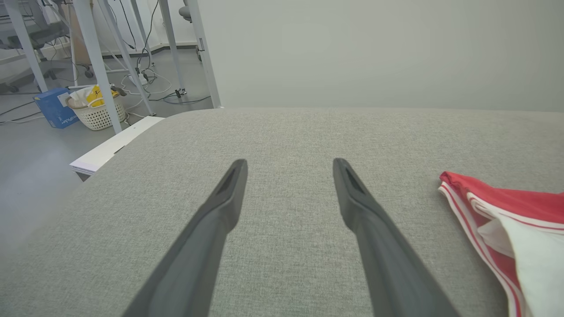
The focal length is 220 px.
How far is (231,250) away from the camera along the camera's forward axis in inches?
7.65

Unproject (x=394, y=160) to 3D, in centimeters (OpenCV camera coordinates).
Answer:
(14.3, 1.2, 27.2)

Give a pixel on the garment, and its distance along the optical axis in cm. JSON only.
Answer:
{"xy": [506, 220], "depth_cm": 16.1}

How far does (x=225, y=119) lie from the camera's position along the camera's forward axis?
0.412 metres

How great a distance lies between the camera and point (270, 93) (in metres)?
0.681

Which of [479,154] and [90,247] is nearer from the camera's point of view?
[90,247]

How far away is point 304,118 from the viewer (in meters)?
0.389

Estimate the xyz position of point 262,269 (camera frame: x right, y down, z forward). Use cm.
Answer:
(-1.6, 10.1, 17.9)

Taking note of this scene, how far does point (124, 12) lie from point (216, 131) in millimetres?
2689

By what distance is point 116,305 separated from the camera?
16.4cm

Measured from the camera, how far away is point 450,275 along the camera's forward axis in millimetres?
164

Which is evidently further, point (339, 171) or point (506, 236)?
point (506, 236)

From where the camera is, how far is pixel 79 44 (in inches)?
78.08

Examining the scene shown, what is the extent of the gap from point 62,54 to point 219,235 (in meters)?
3.197

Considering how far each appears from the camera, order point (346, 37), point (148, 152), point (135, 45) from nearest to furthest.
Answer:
point (148, 152)
point (346, 37)
point (135, 45)

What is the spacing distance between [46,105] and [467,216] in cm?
186.7

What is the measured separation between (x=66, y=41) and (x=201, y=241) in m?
3.130

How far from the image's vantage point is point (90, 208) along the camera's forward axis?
249 mm

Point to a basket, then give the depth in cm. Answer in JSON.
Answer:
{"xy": [97, 114], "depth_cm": 119.0}
